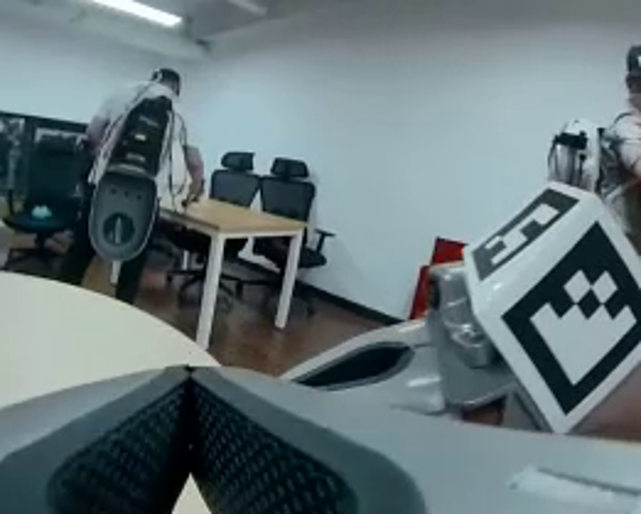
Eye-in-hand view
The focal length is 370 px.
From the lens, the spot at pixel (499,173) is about 8.8 ft away.
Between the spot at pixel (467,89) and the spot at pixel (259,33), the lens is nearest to the spot at pixel (467,89).
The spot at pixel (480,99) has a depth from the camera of 8.7 ft.
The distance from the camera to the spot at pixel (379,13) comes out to 9.5 ft.
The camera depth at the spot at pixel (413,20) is 9.1 ft.
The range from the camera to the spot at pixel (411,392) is 0.7 ft.
